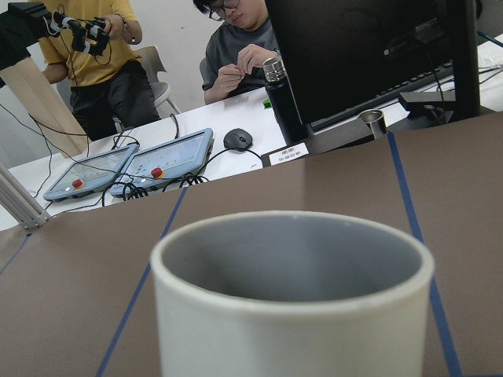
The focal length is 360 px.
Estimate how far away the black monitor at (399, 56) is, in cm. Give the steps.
True size ≈ 30.8 cm
Endpoints: (283, 62), (476, 53)
Size in the image = √((476 - 283)² + (62 - 53)²) = 193 px
Distance from the camera = focal length × true size / size in the image = 360 × 30.8 / 193 = 57.5 cm
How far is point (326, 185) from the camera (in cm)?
57.4
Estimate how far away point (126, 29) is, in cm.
174.2
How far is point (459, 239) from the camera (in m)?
0.409
